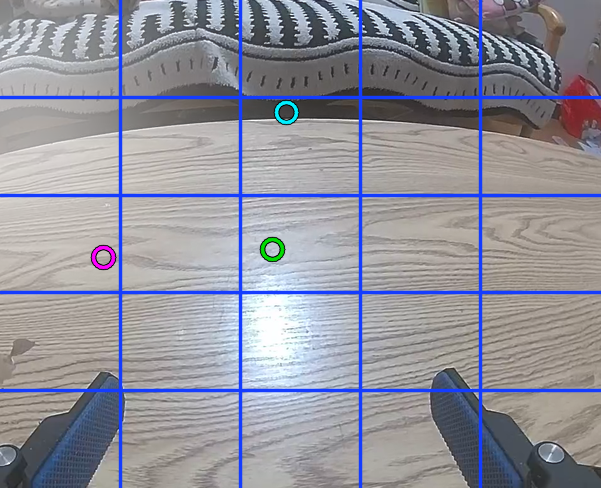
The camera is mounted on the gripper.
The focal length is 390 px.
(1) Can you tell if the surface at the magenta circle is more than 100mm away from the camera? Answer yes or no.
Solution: yes
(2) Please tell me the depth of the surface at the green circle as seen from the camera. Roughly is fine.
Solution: 288mm
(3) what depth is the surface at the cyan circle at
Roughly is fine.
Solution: 850mm
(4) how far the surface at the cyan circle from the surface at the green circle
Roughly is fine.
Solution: 639mm
